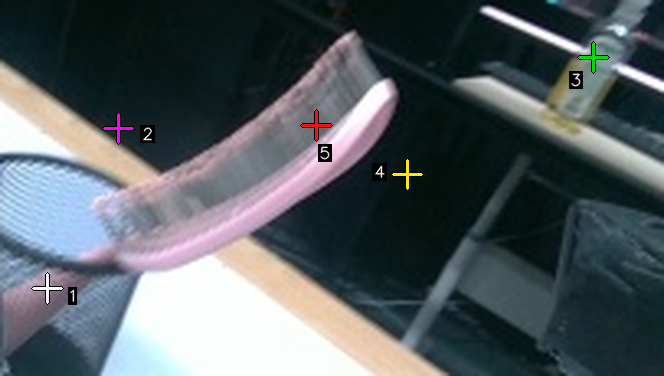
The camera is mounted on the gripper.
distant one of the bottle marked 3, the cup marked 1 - The bottle
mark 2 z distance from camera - 1.64 m
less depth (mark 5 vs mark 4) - Mark 5
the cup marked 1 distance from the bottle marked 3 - 1.14 m
